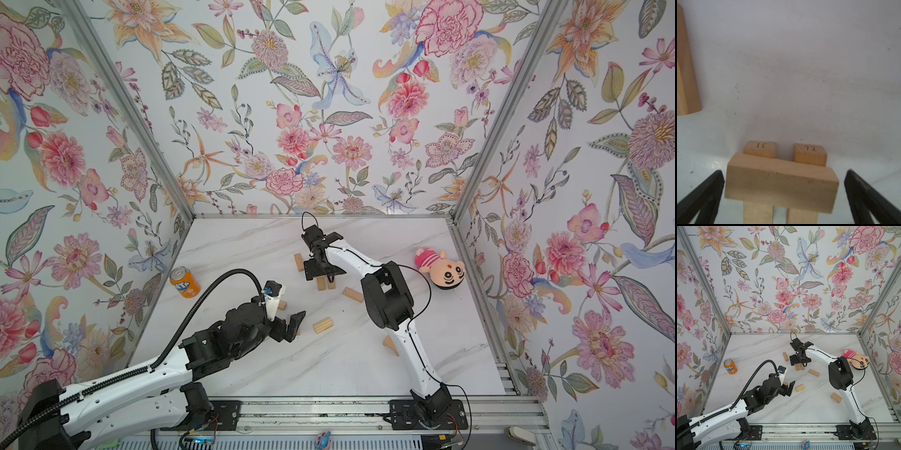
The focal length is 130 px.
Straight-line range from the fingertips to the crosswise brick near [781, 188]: 10 mm.
